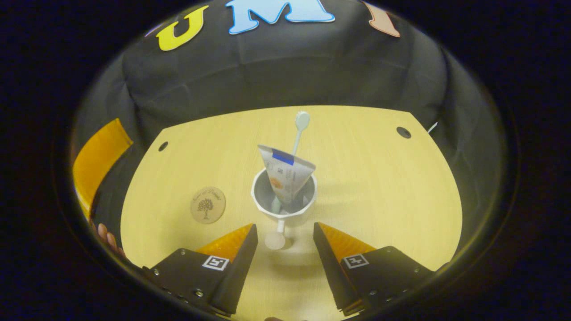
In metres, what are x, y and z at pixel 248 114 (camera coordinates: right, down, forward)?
(-0.128, -0.192, 0.449)

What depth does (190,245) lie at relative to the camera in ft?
0.635

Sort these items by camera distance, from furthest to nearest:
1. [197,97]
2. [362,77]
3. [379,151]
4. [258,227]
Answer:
1. [197,97]
2. [362,77]
3. [379,151]
4. [258,227]

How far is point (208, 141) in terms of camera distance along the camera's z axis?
376 mm

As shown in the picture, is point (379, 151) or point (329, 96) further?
point (329, 96)

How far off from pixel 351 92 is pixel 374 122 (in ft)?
0.564

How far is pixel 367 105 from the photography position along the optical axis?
1.490 feet

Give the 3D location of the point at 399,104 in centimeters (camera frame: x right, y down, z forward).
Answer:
(47.1, -28.7, 40.6)

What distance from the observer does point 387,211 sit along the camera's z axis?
0.662 ft

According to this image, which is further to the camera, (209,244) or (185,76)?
(185,76)

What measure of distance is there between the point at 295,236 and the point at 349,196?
122mm

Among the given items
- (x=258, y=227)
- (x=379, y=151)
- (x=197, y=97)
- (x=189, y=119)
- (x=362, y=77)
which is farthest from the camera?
(x=189, y=119)

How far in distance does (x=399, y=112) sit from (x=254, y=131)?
53.1 centimetres

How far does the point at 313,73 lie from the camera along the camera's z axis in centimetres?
38.6

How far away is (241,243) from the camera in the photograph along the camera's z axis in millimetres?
100

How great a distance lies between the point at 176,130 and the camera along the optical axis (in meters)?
0.463

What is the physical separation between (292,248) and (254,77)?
56.8 centimetres

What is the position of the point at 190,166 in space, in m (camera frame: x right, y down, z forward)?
(-0.257, 0.004, 0.322)

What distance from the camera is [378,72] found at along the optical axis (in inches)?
12.71

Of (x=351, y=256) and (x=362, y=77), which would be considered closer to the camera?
(x=351, y=256)

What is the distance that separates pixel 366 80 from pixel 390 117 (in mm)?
170

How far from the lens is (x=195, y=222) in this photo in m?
0.227

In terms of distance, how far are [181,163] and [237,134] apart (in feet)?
0.636
